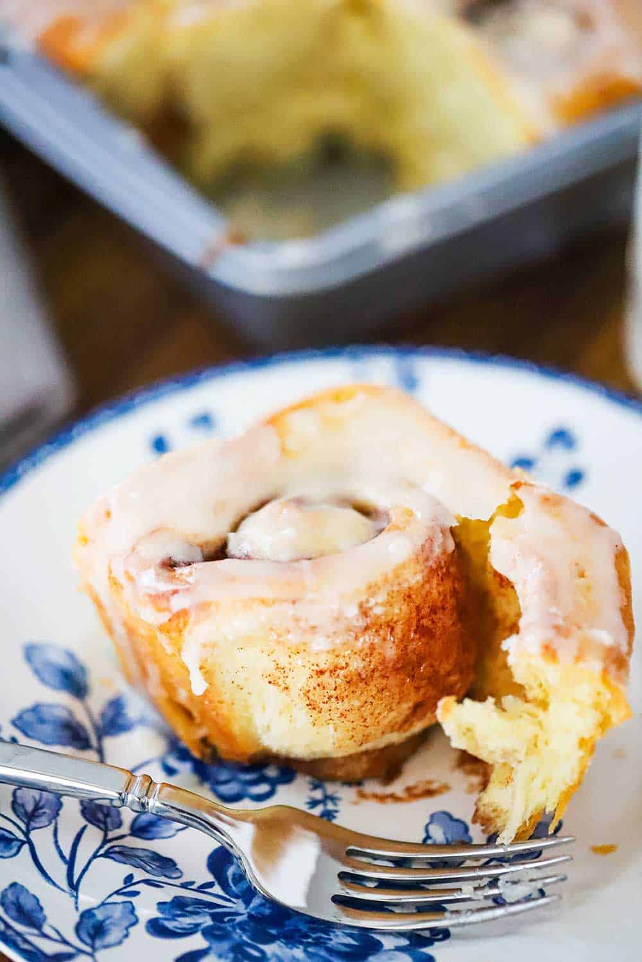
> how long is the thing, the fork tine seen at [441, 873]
around 45 mm
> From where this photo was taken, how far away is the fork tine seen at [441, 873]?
around 302 mm
